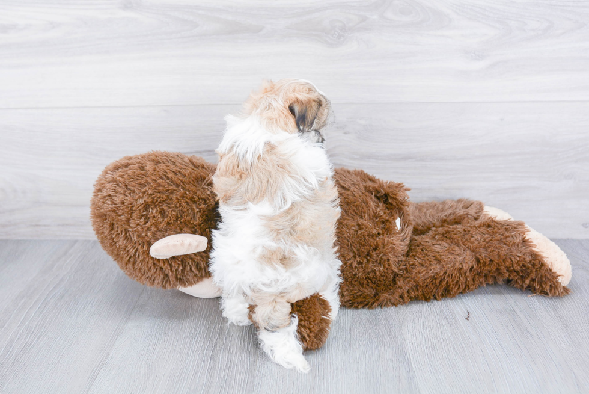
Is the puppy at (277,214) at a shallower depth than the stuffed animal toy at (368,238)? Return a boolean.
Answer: True
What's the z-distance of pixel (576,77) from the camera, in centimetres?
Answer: 67.1 cm
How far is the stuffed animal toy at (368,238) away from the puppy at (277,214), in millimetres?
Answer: 140 mm
